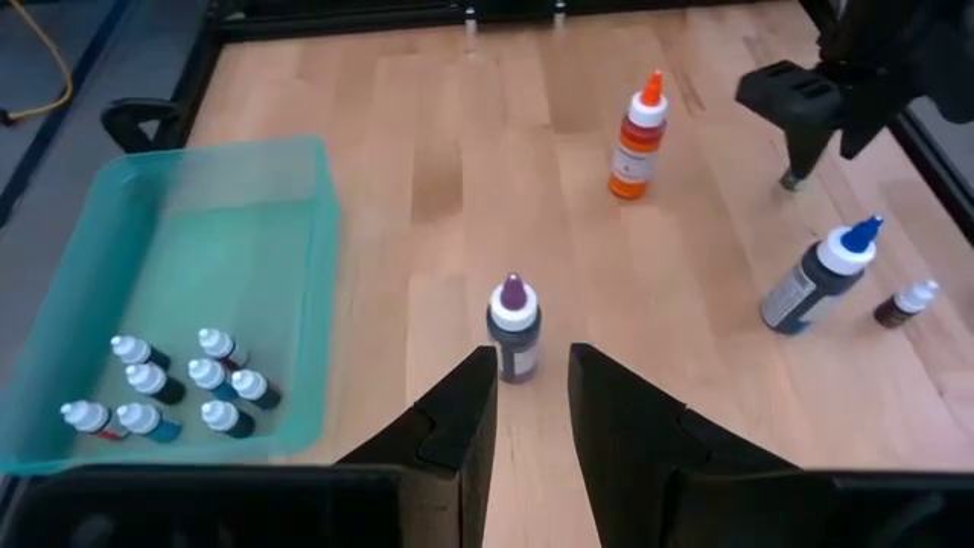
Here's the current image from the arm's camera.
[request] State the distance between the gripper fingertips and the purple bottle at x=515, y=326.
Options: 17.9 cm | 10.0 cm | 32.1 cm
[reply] 17.9 cm
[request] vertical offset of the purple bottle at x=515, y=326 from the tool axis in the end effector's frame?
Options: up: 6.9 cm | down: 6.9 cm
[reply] down: 6.9 cm
